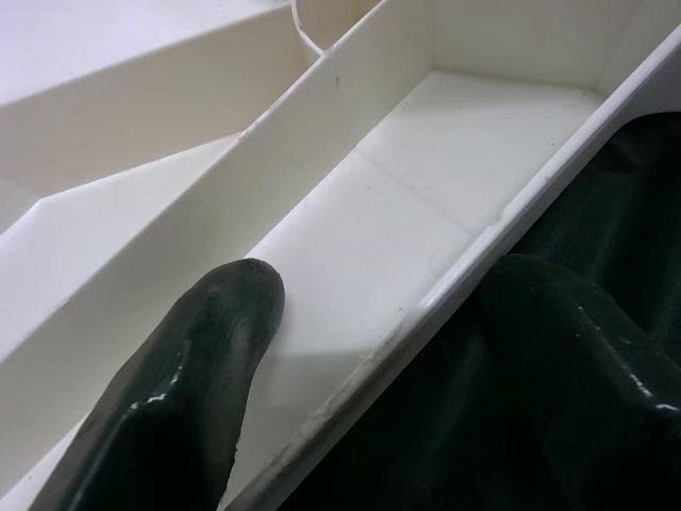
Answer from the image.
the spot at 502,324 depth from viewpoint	0.09 m
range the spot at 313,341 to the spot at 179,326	0.05 m
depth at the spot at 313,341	0.11 m
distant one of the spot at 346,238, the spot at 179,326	the spot at 346,238
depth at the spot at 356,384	0.07 m
